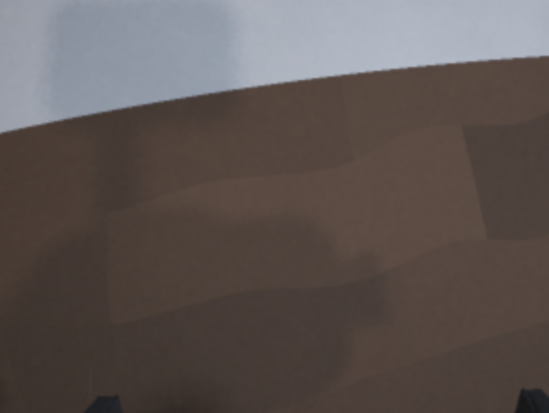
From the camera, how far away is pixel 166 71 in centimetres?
18.5

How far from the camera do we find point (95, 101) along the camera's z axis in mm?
179

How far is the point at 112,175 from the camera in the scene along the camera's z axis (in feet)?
0.58

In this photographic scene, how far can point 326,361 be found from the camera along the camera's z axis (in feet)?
0.60

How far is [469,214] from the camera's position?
0.648 ft

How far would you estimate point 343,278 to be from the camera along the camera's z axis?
0.19 m

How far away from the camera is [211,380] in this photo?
174 millimetres

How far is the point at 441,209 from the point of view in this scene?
0.642 ft
